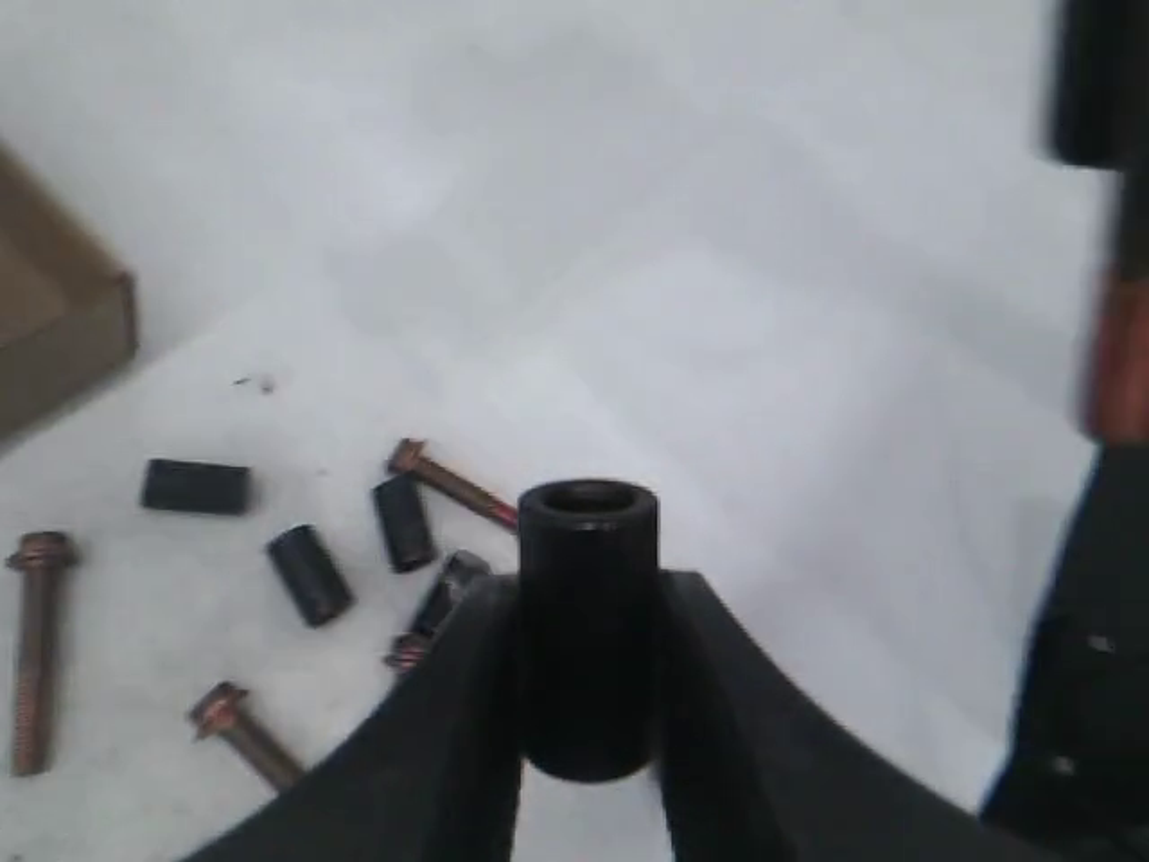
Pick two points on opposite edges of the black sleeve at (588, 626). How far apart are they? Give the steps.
Real size ~ 3.7 cm
Opposite edges: (588, 480), (588, 782)
Size in pixels = 782 - 480 = 302 px
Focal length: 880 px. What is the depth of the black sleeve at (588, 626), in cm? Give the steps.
Distance = focal length * real size / size in pixels = 880 * 3.7 / 302 = 10.8 cm
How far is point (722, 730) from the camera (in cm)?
7.9
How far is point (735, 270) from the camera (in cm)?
48.9
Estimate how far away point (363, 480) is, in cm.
35.8
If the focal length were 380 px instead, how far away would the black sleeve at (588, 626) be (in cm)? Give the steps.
Distance = focal length * real size / size in pixels = 380 * 3.7 / 302 = 4.7 cm
